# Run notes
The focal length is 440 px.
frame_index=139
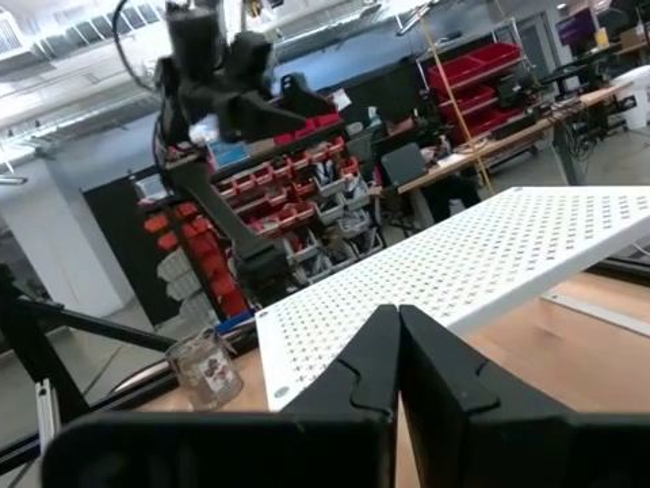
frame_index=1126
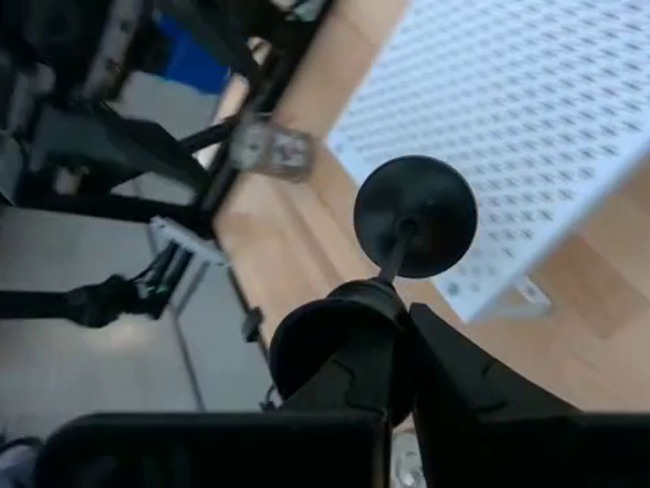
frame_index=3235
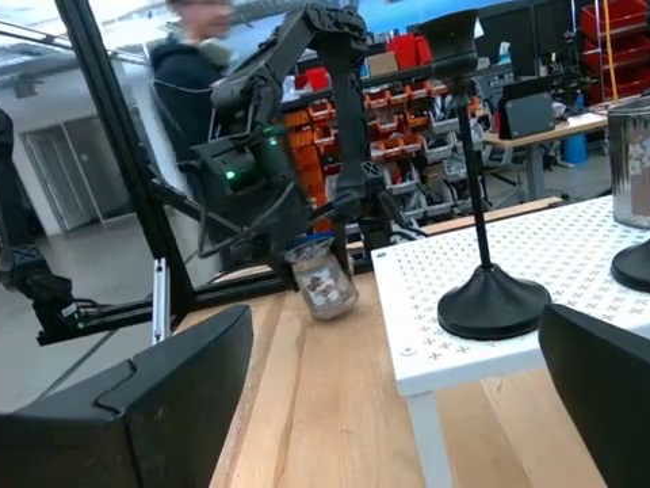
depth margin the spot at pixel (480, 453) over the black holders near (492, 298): 8.3 cm
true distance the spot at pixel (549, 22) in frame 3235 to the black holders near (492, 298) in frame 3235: 492.0 cm
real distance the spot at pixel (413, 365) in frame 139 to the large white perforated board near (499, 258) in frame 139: 25.9 cm
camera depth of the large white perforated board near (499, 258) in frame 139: 31.5 cm
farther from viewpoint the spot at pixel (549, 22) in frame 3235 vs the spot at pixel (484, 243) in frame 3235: the spot at pixel (549, 22) in frame 3235
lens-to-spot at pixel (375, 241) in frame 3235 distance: 75.5 cm
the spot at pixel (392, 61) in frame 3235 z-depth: 229.3 cm
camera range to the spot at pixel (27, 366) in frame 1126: 416.4 cm
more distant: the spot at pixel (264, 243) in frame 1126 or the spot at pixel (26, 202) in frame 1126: the spot at pixel (264, 243) in frame 1126
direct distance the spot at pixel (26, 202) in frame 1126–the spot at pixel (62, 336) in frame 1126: 436.5 cm
